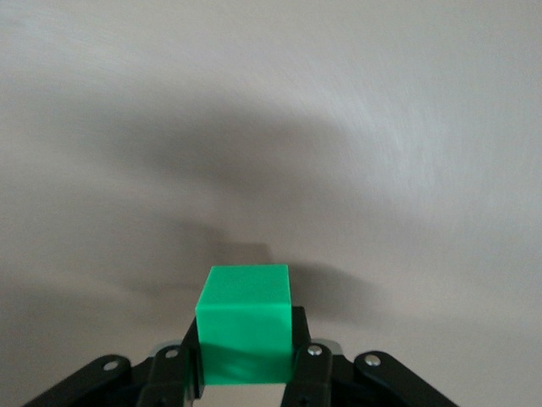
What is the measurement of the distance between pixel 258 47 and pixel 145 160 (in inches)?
3.18

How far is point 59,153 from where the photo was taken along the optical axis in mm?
173

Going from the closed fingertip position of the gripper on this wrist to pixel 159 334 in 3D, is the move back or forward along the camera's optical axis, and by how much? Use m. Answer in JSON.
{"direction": "forward", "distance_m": 0.027}

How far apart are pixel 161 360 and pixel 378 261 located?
0.11 metres

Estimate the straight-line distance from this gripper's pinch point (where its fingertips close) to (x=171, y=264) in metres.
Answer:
0.06

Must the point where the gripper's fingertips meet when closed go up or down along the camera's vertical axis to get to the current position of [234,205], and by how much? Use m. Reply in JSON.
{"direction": "up", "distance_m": 0.059}

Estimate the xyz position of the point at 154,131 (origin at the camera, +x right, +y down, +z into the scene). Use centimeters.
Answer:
(-6.1, -3.8, 16.7)

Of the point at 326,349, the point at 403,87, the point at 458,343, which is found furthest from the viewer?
the point at 458,343

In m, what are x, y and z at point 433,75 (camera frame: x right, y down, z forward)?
(0.075, -0.061, 0.152)

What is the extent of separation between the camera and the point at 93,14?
6.19 inches

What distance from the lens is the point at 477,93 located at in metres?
0.15

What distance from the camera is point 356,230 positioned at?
170mm

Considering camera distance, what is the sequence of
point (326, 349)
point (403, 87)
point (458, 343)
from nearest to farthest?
point (326, 349) < point (403, 87) < point (458, 343)

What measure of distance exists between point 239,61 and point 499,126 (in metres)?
0.13

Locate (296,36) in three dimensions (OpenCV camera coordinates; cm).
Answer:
(1.1, -7.9, 15.3)

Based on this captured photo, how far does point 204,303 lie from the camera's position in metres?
0.12

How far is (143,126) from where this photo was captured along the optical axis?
0.17 meters

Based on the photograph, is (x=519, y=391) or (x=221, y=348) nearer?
(x=221, y=348)

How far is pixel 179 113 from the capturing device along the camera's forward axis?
0.538ft

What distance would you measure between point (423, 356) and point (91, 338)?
7.61 inches

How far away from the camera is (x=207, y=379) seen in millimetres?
122

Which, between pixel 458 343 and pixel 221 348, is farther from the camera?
pixel 458 343

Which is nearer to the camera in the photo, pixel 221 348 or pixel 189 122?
pixel 221 348

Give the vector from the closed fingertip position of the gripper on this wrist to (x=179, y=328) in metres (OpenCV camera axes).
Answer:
(-0.044, 0.012, 0.025)

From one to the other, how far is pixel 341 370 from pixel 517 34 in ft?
0.53

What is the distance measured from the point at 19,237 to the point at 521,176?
10.56 inches

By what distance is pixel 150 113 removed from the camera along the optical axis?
16.5 cm
